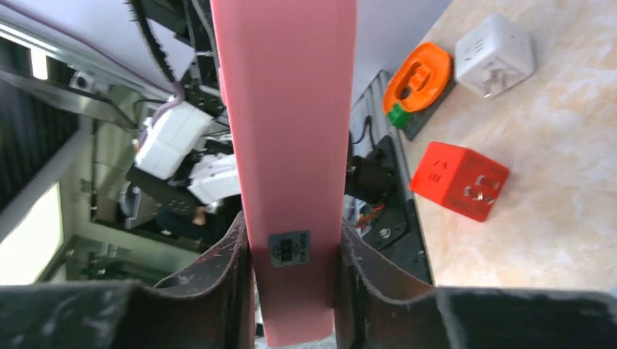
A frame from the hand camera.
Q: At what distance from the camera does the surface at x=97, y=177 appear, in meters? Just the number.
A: 3.132
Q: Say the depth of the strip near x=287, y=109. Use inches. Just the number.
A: 2.8
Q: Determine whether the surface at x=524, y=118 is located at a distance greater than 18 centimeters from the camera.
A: yes
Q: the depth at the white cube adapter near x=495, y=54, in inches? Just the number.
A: 12.1
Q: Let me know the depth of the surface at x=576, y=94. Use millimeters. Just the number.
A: 273
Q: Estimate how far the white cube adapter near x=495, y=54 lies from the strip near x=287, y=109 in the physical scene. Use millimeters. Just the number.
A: 322
